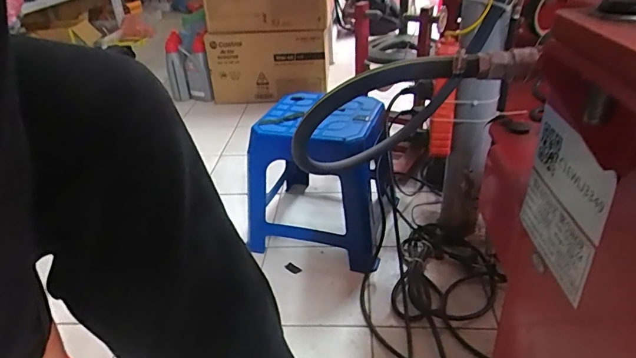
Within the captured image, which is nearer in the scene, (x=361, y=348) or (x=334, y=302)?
(x=361, y=348)

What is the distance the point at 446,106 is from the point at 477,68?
17.34 inches

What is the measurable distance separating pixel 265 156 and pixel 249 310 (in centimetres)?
45.4

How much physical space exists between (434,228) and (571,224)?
2.089 ft

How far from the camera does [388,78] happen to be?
362 mm

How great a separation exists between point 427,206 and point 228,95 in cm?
94.2

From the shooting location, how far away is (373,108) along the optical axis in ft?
2.823

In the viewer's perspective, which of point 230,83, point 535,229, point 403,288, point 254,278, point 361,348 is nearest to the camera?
point 535,229

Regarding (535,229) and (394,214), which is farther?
(394,214)

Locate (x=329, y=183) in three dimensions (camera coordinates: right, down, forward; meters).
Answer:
(0.028, 0.011, 1.097)

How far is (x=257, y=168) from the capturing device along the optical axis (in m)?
0.816

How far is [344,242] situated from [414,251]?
14.7cm

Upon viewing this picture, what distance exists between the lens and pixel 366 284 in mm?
800

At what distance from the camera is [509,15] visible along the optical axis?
648mm

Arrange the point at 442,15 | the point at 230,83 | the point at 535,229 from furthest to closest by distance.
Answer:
the point at 230,83
the point at 442,15
the point at 535,229

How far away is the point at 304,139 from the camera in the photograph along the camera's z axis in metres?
0.479

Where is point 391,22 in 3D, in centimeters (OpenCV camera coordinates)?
(40.5, -85.9, 242.4)

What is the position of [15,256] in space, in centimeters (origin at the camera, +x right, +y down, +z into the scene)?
(-15.2, 3.9, 22.3)

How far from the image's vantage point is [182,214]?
32.0 cm

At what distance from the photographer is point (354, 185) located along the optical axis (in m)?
0.796

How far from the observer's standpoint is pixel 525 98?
0.734m

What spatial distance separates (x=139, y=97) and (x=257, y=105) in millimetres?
1377

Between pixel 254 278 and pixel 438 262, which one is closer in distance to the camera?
pixel 254 278
